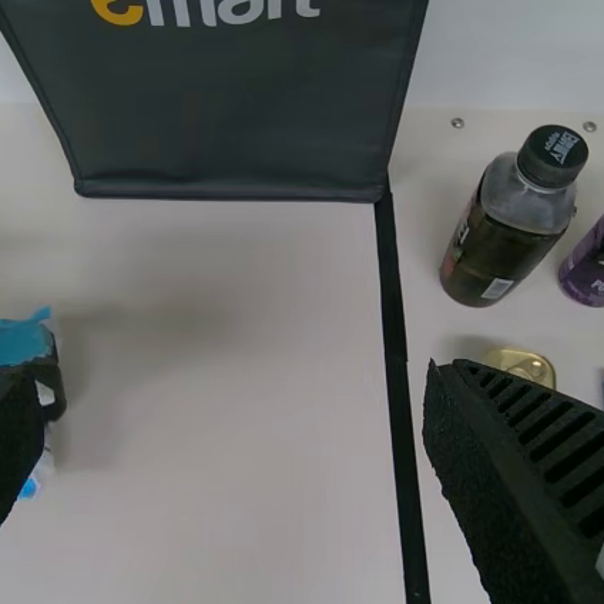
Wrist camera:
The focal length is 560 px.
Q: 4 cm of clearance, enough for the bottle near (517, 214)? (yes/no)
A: No
